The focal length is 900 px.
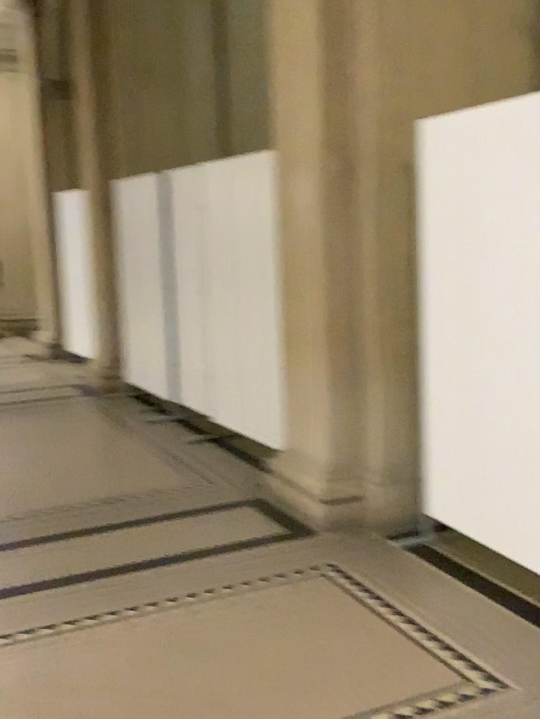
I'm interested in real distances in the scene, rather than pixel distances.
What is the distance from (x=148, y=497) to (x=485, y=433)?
82.3 inches

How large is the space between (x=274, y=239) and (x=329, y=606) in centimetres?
191

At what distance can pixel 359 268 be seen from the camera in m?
4.30

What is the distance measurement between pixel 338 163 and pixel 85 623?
234cm

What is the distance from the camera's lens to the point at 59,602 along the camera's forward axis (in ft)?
12.0

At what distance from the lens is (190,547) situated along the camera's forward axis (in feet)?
13.8

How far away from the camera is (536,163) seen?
10.4 feet

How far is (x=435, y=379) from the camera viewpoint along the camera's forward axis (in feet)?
12.9

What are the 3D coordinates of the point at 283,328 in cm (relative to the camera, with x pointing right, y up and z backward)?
(7, 16, -456)

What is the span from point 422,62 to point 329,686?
286 cm

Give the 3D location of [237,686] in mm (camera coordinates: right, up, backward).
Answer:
(-106, -1058, -2932)

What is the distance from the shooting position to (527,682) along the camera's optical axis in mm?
2879

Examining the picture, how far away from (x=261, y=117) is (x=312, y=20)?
2.45ft

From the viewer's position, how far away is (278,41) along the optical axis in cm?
436

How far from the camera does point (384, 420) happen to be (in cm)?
433

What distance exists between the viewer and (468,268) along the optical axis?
360cm

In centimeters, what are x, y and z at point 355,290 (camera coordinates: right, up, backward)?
(41, 34, -433)
